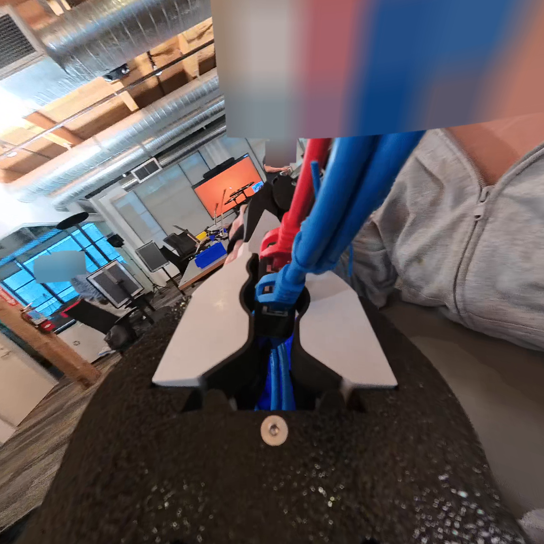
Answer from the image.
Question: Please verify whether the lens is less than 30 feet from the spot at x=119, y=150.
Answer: Yes

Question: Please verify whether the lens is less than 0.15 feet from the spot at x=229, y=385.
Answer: No

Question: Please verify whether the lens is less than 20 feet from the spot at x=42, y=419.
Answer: Yes

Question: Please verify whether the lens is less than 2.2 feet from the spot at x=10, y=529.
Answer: No

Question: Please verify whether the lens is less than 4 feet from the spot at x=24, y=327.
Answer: No

